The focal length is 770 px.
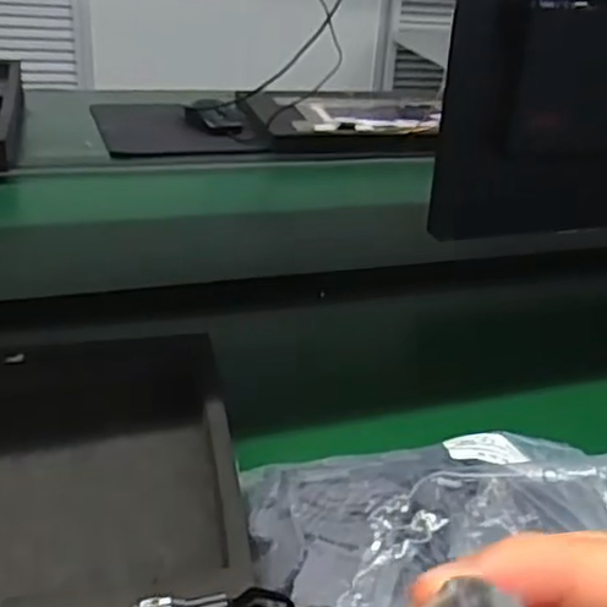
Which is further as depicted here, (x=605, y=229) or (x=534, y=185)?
(x=605, y=229)

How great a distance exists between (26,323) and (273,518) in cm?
35.5

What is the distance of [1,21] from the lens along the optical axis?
2.658m

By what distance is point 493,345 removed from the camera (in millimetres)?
820

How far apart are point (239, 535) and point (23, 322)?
353 mm

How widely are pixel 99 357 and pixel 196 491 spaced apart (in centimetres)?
24.1

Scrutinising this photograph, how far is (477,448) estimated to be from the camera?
399 mm

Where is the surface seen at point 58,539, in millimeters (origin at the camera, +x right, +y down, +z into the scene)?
(-134, 129, 442)

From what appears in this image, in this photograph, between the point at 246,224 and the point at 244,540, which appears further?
the point at 246,224

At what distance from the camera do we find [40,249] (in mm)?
1038

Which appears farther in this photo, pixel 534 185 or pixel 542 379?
pixel 542 379

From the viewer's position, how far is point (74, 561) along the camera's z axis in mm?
429

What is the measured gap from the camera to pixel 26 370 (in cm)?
66.0

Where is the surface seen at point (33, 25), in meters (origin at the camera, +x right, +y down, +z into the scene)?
(-0.903, -0.940, 2.690)

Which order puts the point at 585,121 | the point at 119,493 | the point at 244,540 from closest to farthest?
1. the point at 244,540
2. the point at 119,493
3. the point at 585,121

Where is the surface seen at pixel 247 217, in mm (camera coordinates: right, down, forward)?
(-71, -113, 1018)

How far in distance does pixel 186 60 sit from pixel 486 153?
2.337 meters

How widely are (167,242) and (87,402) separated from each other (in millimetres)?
407

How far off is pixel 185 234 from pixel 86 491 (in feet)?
1.968

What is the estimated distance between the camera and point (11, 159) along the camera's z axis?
0.948 metres

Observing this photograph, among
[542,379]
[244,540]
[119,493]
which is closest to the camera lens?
[244,540]

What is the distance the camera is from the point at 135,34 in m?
2.753

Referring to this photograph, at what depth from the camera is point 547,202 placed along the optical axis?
725 millimetres
